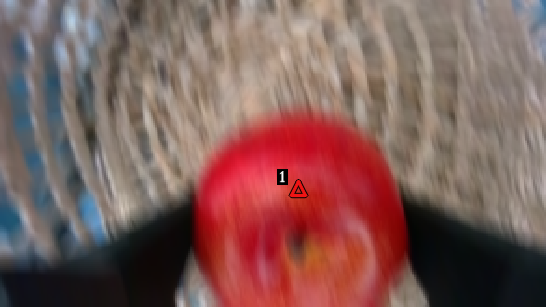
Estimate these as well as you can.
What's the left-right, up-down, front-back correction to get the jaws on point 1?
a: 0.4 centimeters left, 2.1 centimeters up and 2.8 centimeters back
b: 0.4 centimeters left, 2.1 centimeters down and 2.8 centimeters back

a: 0.4 centimeters left, 2.1 centimeters up and 2.8 centimeters back

